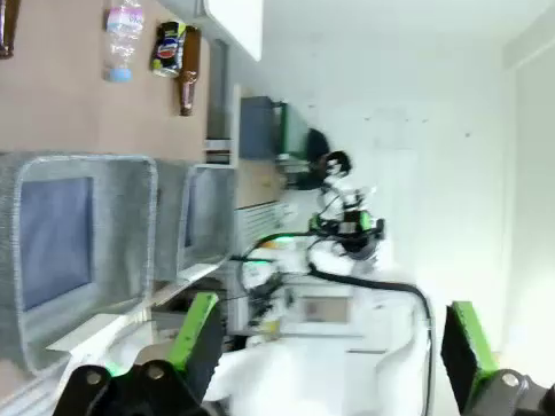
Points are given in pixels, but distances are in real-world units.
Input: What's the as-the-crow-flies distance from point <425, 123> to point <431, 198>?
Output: About 0.64 m
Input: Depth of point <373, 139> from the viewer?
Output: About 3.44 m
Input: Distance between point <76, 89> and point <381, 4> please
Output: About 2.65 m
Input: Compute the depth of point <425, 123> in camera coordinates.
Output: About 3.30 m
